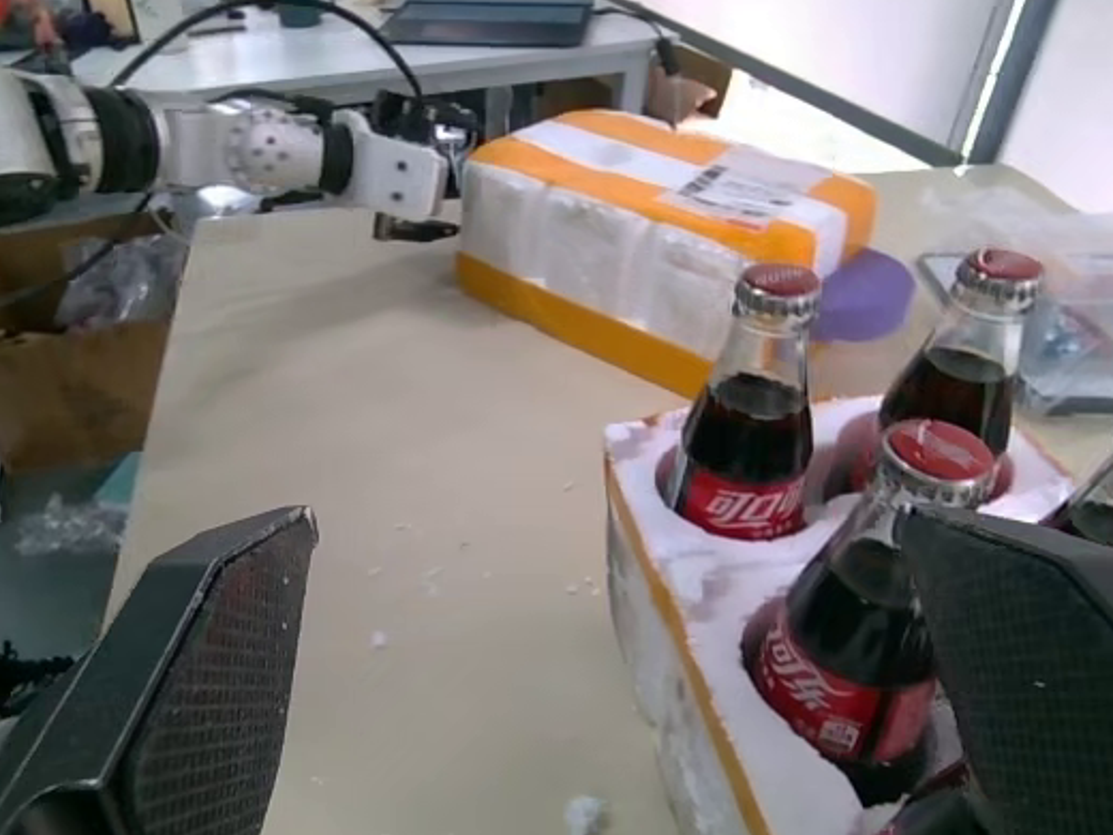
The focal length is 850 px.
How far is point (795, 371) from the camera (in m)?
0.284
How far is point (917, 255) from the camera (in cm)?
69.0
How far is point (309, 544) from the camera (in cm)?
9.9
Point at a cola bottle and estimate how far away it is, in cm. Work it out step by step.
Location: (730, 480)
Edges: (726, 537), (757, 267)
Span in the image = √((757 - 726)² + (537 - 267)²) = 272 px
Real span ≈ 9.6 cm
Distance = focal length · real span / span in the image = 850 · 9.6 / 272 = 30.0 cm
